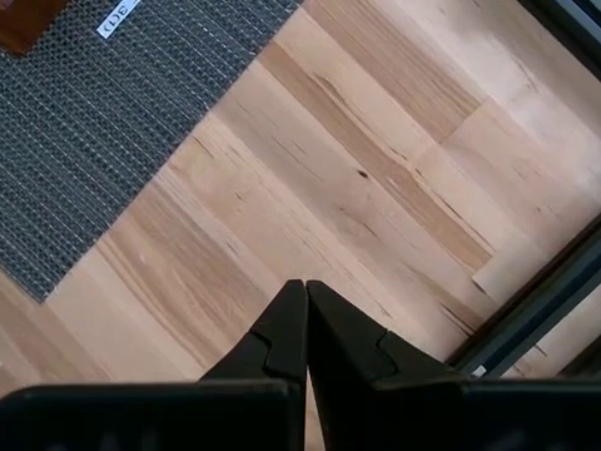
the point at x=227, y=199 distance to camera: 26.1 centimetres.
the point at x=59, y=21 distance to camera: 25.6 centimetres.
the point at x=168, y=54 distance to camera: 25.8 centimetres.
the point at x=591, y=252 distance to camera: 24.9 centimetres.
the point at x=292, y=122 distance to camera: 26.1 centimetres.
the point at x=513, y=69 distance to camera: 26.3 centimetres.
